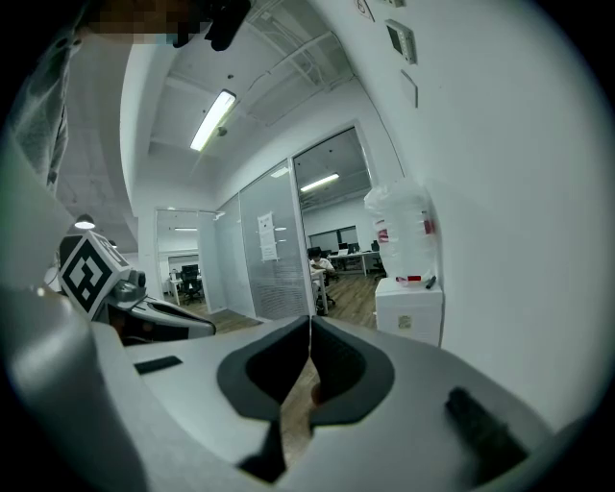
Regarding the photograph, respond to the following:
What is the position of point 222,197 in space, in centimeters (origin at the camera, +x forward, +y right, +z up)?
(285.7, -196.1, 112.6)

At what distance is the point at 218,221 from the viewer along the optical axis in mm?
3001

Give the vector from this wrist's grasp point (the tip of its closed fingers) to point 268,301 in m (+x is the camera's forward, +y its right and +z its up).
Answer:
(2.046, -0.649, -0.782)

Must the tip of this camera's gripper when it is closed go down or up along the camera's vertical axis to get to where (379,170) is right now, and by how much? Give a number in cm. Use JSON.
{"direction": "up", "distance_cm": 74.6}

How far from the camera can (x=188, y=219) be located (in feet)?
15.310

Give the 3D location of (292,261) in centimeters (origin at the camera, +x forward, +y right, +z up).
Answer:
(182.4, -22.7, -17.7)

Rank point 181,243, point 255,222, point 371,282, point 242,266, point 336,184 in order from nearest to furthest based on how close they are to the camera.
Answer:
point 255,222 → point 242,266 → point 371,282 → point 336,184 → point 181,243

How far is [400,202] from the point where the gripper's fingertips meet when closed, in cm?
61.0

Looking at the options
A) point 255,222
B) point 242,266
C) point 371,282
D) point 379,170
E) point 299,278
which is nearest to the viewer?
point 379,170

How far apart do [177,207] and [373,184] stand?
12.174 ft

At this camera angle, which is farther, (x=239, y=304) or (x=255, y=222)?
(x=239, y=304)

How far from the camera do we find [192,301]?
391.5 cm

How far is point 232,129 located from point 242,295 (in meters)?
3.170

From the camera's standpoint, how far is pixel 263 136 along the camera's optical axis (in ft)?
6.670

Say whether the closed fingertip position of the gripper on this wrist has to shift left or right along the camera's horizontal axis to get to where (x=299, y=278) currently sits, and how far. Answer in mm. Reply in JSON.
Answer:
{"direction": "left", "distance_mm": 132}

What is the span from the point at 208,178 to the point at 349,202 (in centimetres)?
416.9

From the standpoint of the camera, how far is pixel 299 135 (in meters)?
1.661

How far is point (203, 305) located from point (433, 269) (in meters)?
4.888

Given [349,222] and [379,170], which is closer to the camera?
[379,170]

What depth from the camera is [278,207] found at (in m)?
1.914

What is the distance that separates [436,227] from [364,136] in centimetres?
127.8

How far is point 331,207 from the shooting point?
486.4 cm

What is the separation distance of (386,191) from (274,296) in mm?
1996

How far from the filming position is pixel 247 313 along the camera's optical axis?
100.30 inches

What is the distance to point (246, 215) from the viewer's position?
2.338 metres

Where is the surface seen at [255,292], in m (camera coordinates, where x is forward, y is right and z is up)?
(2.335, -0.944, -0.763)

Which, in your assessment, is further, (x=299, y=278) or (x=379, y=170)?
(x=299, y=278)
